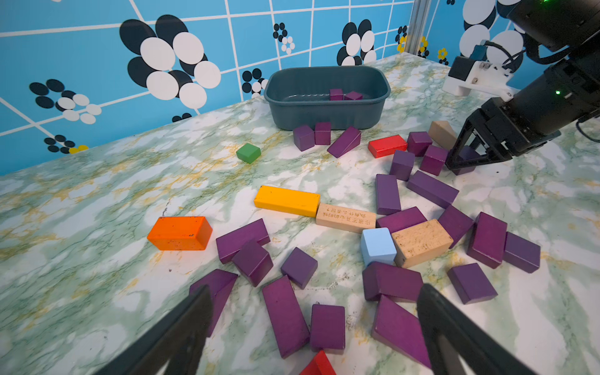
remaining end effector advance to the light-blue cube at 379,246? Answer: about 10.8 centimetres
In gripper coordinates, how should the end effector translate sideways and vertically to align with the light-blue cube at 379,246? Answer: right by 7.5 centimetres; down by 7.8 centimetres
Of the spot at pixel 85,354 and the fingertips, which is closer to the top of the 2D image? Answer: the fingertips
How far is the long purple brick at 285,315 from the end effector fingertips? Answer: about 13.1 centimetres
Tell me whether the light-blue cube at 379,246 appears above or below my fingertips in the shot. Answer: above
